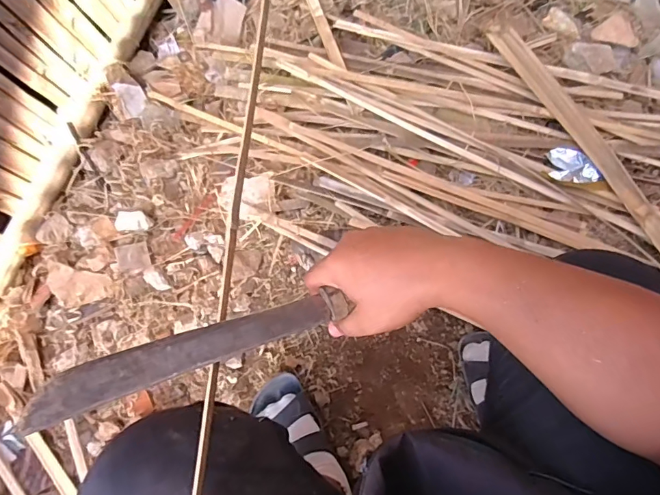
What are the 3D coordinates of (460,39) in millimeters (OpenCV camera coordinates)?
(283, -446, 939)

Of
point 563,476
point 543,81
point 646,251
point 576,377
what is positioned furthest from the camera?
point 543,81

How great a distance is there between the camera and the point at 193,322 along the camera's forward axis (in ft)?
2.786

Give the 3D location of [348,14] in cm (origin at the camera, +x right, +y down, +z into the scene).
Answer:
(4.7, -51.3, 100.4)

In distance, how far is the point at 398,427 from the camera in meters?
0.742

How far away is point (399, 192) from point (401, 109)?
163 mm

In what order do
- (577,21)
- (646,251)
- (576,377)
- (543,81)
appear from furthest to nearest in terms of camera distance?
1. (577,21)
2. (543,81)
3. (646,251)
4. (576,377)

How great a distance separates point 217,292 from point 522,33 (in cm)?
81.2

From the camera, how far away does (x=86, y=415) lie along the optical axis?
800mm

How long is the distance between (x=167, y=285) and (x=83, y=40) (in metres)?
0.539

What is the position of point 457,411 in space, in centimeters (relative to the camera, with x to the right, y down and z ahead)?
(22.0, 28.1, 73.6)

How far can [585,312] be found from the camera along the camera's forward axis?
0.915ft

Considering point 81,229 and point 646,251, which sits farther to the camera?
point 81,229

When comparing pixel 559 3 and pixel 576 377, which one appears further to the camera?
pixel 559 3

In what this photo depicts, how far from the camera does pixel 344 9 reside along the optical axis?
1.016 metres

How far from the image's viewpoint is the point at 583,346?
0.900ft

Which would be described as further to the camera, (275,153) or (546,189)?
(275,153)

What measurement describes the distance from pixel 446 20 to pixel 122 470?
96.2 centimetres

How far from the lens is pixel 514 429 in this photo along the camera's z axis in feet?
1.212

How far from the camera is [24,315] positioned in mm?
865

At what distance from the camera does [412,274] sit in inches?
12.98

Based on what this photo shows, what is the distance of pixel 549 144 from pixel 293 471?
0.706 metres

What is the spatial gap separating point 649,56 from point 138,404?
1153 mm
